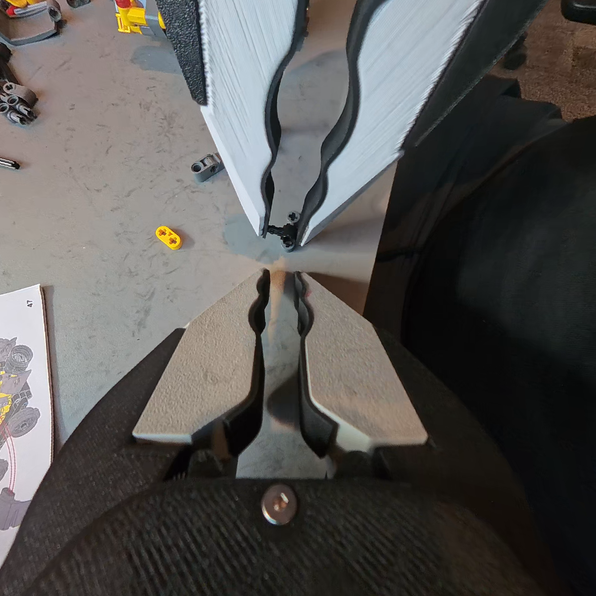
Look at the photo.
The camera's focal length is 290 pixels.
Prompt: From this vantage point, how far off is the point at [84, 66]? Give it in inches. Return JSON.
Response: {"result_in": 7.4}

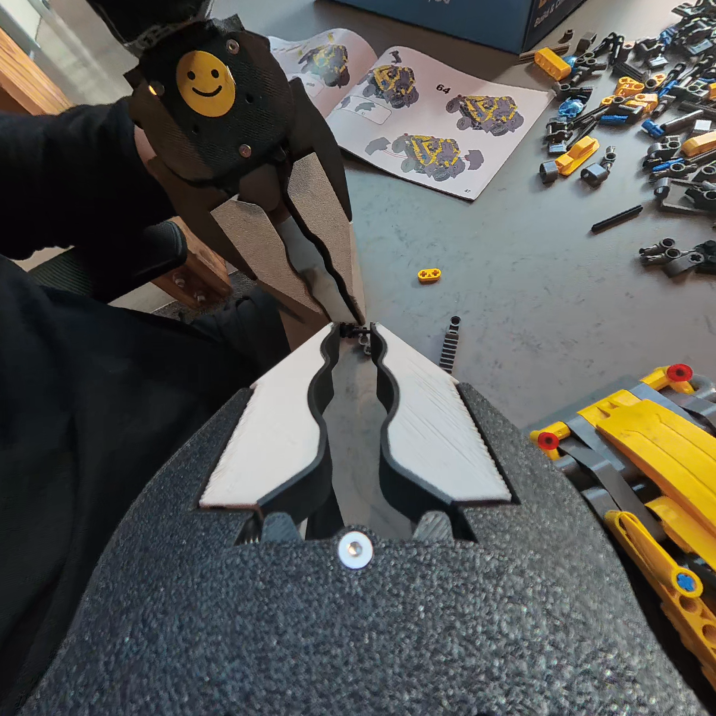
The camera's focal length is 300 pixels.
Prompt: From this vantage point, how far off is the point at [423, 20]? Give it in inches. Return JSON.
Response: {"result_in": 12.3}

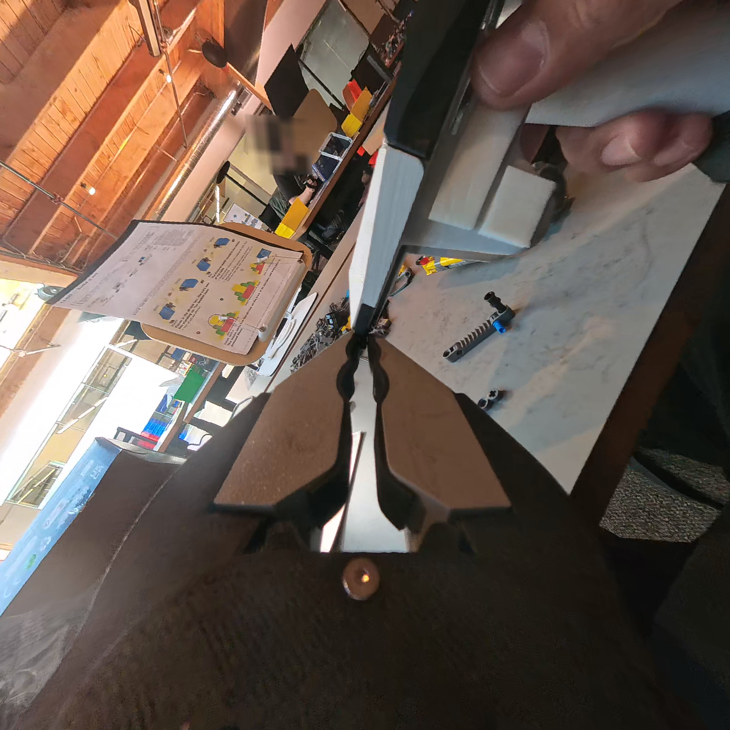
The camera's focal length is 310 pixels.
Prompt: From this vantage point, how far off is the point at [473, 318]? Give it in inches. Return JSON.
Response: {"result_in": 9.3}

